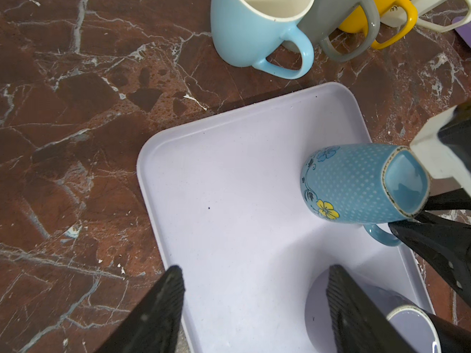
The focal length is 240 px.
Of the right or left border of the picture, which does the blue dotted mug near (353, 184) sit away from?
left

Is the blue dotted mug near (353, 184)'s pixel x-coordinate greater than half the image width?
yes

